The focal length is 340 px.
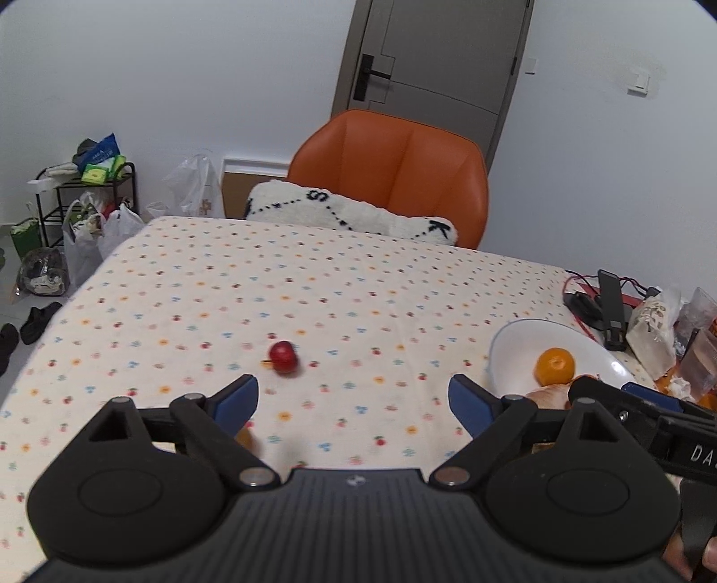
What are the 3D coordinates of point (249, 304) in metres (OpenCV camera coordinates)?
(-0.098, 0.004, 0.298)

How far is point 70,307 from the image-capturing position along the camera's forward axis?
9.14 inches

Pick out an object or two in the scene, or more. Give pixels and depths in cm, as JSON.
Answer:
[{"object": "counter", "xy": [359, 287], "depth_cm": 35.7}, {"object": "small red fruit", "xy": [283, 357], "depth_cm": 23.2}]

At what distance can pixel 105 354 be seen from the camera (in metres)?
0.209

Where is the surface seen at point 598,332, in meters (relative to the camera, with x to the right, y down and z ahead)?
(0.354, 0.046, 0.391)

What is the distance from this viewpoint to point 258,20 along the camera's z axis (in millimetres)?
1068

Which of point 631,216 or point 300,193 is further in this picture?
point 631,216

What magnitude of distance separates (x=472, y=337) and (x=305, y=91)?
1.462 meters

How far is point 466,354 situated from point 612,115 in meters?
1.178

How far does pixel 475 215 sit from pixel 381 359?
0.506 metres

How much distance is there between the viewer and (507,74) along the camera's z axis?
1.305 meters

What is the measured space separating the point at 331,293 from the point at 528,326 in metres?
0.201

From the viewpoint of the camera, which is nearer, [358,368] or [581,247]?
[358,368]

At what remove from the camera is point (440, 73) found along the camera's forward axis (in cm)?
130.8

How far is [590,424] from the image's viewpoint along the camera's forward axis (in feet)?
0.261

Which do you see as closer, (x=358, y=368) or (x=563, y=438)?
(x=563, y=438)

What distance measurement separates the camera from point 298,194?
701mm

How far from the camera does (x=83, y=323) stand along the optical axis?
0.225m
